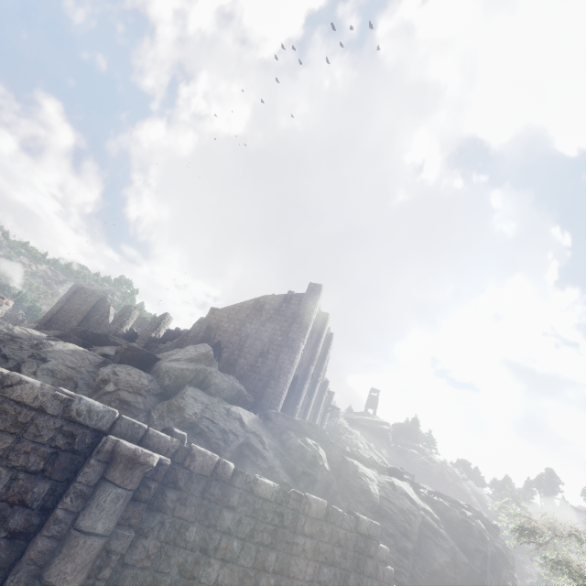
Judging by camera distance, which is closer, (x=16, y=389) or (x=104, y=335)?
(x=16, y=389)

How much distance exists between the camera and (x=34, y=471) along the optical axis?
15.5 ft

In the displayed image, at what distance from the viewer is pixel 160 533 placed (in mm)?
5582

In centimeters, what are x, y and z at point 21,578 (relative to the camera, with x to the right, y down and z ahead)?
(-388, 407, 418)

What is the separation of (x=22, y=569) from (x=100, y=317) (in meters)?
33.1

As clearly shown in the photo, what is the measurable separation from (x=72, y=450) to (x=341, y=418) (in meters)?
51.9

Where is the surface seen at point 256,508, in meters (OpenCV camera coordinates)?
(-0.84, 4.98, 6.77)

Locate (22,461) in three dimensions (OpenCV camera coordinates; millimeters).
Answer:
(-4303, 2687, 4660)

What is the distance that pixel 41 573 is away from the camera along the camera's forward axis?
4281 mm

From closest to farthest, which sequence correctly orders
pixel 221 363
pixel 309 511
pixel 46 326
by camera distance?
pixel 309 511 → pixel 221 363 → pixel 46 326

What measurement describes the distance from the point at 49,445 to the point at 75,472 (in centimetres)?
64

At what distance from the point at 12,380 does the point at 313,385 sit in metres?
29.3

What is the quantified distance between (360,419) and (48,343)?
71782 mm

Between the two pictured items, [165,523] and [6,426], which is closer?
[6,426]

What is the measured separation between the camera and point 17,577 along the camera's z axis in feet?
13.7

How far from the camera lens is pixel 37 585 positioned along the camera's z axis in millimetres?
4191

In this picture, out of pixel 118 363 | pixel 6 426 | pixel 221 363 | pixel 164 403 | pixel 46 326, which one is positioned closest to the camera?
pixel 6 426

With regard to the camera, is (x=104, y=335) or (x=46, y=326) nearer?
(x=104, y=335)

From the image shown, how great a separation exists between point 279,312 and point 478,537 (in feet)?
65.9

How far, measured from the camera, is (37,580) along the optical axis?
167 inches

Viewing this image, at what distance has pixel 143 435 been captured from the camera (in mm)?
5652

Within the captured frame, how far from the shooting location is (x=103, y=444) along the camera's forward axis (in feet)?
16.5

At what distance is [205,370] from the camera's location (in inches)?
742
